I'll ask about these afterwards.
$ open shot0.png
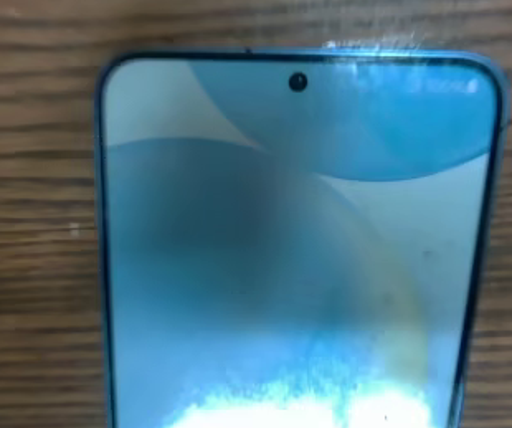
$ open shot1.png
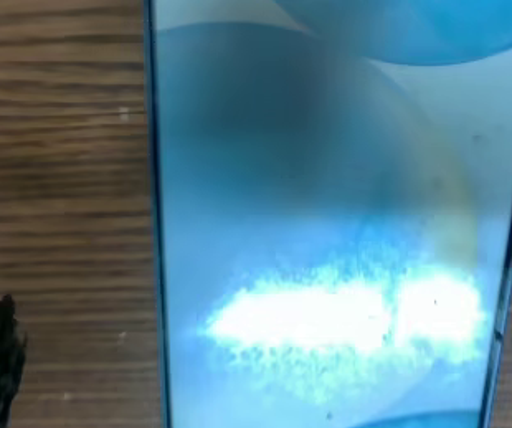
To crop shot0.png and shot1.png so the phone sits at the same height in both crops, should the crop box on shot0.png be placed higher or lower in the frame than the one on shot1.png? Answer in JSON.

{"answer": "lower"}

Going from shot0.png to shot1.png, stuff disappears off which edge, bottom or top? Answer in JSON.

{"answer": "top"}

